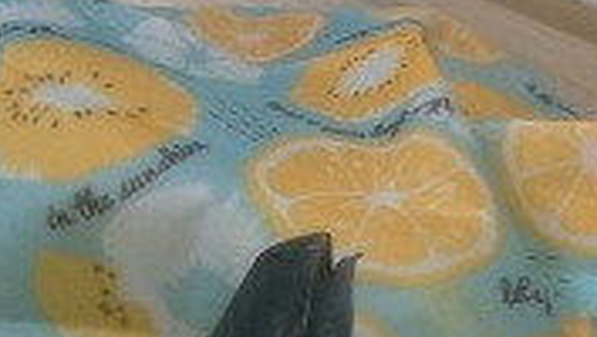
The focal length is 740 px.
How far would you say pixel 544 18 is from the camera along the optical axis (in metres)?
0.354

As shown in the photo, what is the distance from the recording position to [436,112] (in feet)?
0.571

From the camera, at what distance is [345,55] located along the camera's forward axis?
21.0 cm

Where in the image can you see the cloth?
(372, 173)

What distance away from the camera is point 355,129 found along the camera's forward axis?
0.185m

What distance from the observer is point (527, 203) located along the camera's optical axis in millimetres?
177

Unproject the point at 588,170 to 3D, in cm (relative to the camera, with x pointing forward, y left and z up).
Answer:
(17.6, -7.3, 0.0)

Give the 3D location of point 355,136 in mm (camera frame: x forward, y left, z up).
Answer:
(181, -15, 8)

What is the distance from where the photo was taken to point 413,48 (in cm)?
19.8

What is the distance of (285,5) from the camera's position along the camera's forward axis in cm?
44.5

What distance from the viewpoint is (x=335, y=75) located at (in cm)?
20.5
